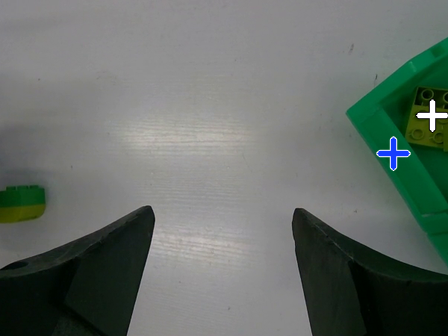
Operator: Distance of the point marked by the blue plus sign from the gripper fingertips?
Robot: 0.157m
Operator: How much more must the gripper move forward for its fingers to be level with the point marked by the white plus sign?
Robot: 0.110m
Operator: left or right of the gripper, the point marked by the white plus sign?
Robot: right
